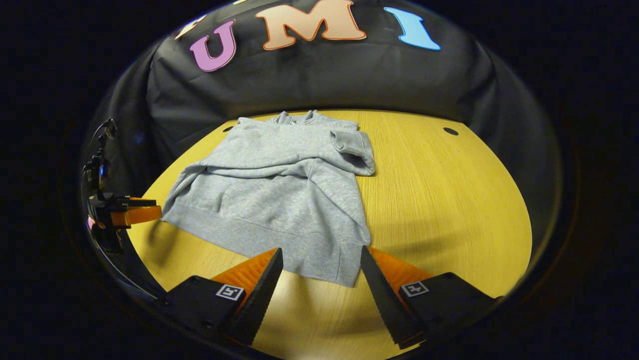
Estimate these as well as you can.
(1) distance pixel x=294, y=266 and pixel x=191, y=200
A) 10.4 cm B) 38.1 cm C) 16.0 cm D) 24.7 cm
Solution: D
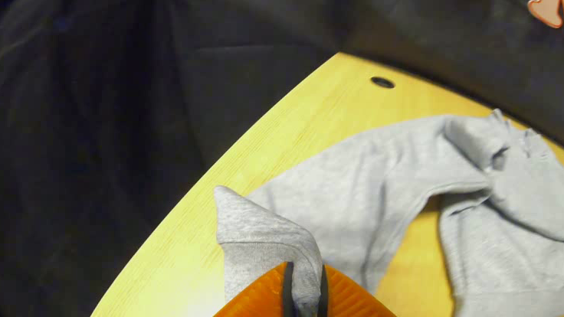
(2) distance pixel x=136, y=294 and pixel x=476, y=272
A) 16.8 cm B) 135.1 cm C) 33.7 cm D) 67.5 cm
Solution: C
